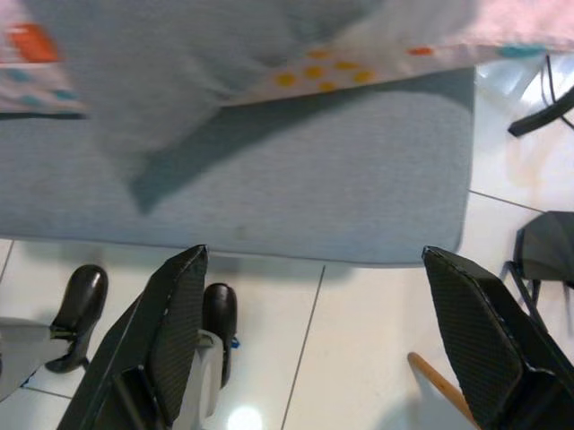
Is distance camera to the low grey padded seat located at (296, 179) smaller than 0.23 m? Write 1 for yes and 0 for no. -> 0
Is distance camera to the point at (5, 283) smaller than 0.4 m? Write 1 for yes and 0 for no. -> 0
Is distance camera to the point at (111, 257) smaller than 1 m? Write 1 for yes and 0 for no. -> 1
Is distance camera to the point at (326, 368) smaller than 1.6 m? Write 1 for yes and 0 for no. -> 1
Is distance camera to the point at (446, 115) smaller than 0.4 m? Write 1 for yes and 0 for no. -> 1
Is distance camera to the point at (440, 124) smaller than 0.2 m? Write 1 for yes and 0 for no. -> 0
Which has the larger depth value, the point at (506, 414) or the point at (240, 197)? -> The point at (240, 197)
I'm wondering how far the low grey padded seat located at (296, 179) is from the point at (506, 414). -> Roughly 0.259 m
